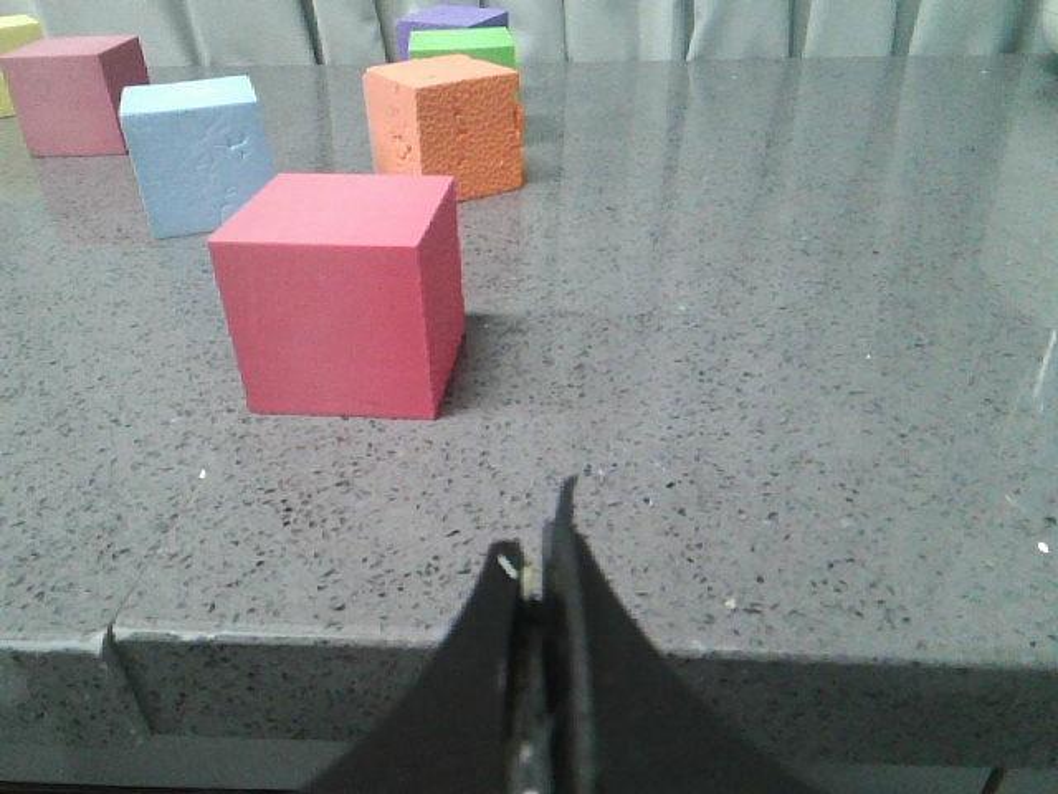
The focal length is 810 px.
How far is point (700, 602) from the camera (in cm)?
19.4
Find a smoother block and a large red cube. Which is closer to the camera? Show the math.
Smoother block: pixel (200, 153), depth ~ 38.5 cm
Large red cube: pixel (344, 293), depth ~ 23.8 cm
Compare the depths: 23.8 < 38.5
Closer: large red cube
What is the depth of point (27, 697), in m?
0.197
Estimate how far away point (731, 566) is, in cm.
20.3
